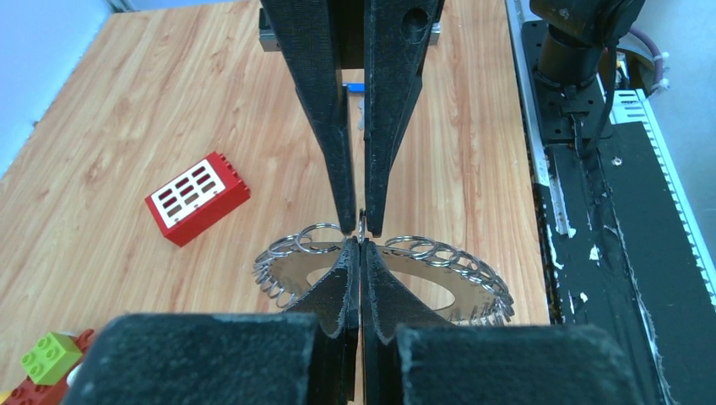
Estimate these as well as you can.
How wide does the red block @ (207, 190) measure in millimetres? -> 67 millimeters
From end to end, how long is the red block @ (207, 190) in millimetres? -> 98 millimeters
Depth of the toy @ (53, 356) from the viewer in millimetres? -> 316 millimeters
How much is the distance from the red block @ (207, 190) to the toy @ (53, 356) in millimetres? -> 198 millimeters
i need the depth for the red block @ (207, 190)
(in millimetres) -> 400 millimeters
